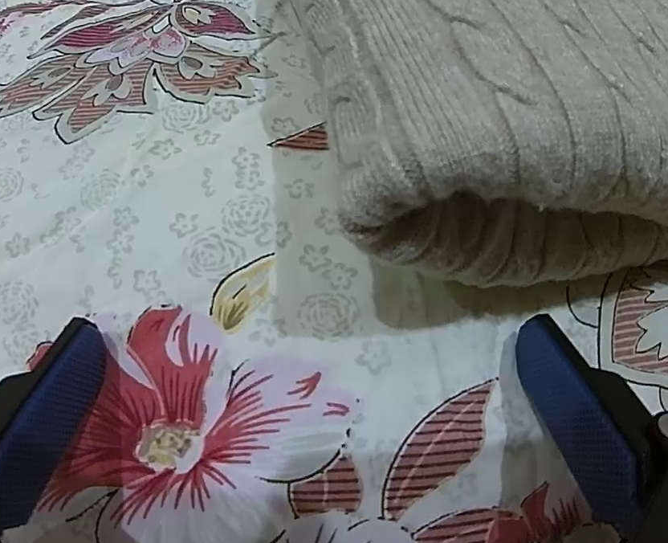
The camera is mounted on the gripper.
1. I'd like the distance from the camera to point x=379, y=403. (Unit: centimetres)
9.9
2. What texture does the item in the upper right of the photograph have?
A ribbed, cable-knit texture.
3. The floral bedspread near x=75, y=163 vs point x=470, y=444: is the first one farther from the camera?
Yes
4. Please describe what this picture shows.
A beige knitted item lies on a light fabric printed with flowers and leaves, with two blue-padded gripper fingers visible at the lower left and right edges.
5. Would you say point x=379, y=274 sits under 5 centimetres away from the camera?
No
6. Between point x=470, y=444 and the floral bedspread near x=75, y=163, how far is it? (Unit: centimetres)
12.3
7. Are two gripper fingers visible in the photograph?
Yes, two are visible.
